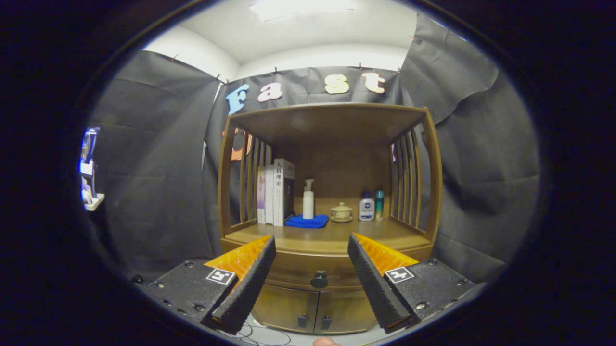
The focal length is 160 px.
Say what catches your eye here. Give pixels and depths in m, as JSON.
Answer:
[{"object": "blue cloth", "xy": [306, 221], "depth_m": 0.518}, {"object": "small white bottle", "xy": [366, 206], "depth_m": 0.581}, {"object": "white pump bottle", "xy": [308, 199], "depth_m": 0.618}, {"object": "brown wooden cabinet", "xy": [327, 191], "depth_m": 0.654}, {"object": "saucer", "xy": [341, 221], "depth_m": 0.557}]

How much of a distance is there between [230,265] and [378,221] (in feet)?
1.92

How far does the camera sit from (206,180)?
3.305 feet

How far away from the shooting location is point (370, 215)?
575mm

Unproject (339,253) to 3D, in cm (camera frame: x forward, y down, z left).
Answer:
(29.2, 19.6, -5.8)

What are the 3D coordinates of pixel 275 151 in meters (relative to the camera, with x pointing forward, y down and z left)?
(0.706, -0.130, 0.173)

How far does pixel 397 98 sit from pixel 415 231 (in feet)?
3.67

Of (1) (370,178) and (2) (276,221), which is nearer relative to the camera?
(2) (276,221)

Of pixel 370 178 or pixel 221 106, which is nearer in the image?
pixel 370 178

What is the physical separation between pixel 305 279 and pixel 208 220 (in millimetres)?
1063

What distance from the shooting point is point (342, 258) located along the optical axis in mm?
278

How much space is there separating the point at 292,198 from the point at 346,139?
356 mm

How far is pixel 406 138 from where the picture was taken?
437 mm

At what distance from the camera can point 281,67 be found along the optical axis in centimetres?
124.2

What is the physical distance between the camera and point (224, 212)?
1.135 ft

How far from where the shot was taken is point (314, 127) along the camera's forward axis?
1.542 feet

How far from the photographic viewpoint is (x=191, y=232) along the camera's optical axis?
31.62 inches

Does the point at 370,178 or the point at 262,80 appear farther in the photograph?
the point at 262,80
